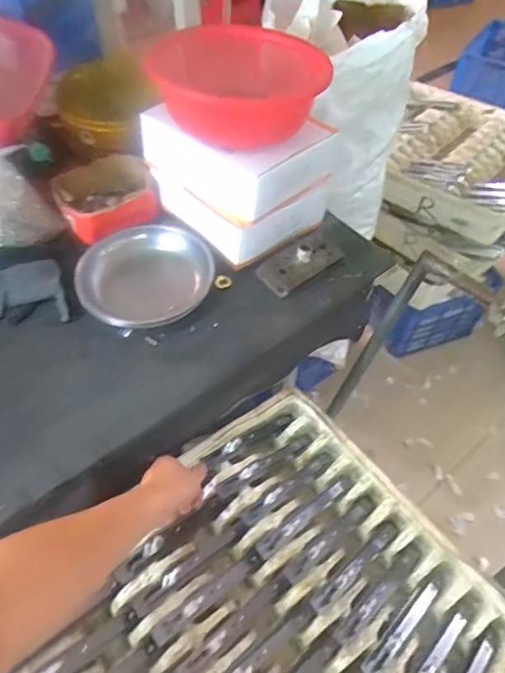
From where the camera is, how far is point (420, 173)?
4.078ft

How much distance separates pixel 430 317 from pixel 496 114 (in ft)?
2.01

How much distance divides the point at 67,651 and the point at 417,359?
4.019 feet

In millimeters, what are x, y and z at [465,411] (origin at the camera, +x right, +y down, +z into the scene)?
(631, 224, 1451)

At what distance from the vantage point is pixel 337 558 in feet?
2.27

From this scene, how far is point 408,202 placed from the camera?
125.3 cm

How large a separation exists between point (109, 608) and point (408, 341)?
1.12 meters

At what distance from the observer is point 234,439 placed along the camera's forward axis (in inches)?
30.29

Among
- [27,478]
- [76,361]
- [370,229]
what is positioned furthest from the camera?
[370,229]

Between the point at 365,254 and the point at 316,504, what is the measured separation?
1.336ft

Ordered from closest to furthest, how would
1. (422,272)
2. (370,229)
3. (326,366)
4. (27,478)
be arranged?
(27,478)
(422,272)
(370,229)
(326,366)

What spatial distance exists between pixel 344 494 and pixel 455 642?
235 millimetres

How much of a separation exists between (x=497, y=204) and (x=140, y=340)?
88.5 cm

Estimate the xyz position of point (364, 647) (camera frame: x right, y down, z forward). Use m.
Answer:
(0.142, 0.395, 0.621)

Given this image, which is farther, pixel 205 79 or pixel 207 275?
pixel 205 79

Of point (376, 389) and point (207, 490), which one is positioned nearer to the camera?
point (207, 490)

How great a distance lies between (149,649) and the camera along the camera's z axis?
604mm

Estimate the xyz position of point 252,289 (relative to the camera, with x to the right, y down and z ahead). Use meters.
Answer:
(-0.001, -0.075, 0.790)

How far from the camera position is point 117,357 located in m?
0.72

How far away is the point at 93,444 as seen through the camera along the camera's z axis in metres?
0.65

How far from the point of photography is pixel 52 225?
801mm

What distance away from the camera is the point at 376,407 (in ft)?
4.71

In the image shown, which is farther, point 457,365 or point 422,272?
point 457,365
